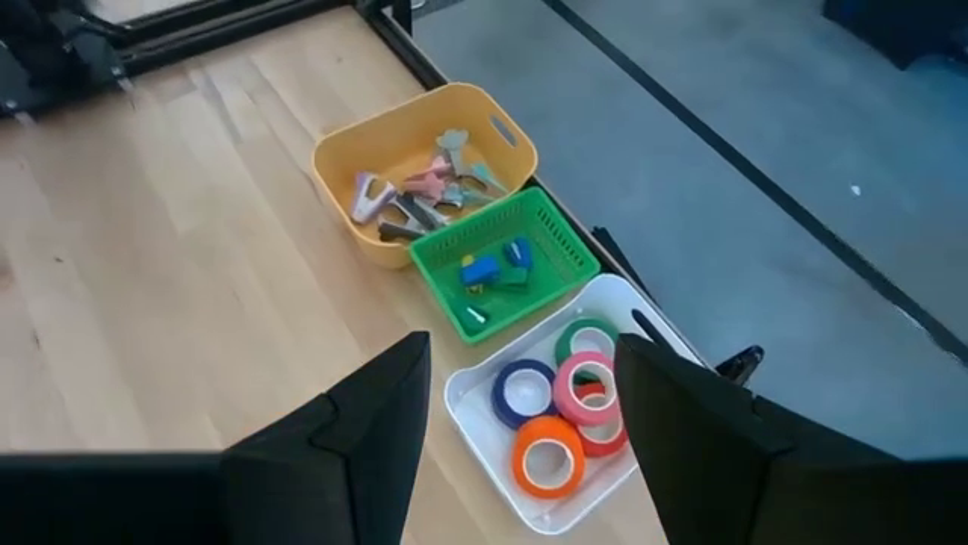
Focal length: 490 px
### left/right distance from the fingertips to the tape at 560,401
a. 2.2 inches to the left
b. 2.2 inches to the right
b. 2.2 inches to the right

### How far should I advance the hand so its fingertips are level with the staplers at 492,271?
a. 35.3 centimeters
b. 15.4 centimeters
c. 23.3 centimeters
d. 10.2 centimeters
a. 35.3 centimeters

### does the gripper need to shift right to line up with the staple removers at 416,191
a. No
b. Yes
a. No

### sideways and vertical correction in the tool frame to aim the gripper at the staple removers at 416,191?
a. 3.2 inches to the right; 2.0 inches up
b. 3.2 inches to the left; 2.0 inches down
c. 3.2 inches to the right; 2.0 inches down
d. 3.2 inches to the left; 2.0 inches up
b. 3.2 inches to the left; 2.0 inches down

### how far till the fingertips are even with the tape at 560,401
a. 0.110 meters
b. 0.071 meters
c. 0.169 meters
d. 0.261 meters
d. 0.261 meters

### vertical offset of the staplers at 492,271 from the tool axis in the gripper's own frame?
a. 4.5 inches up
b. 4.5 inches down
b. 4.5 inches down

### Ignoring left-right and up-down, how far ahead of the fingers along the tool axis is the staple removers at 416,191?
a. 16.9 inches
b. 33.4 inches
a. 16.9 inches

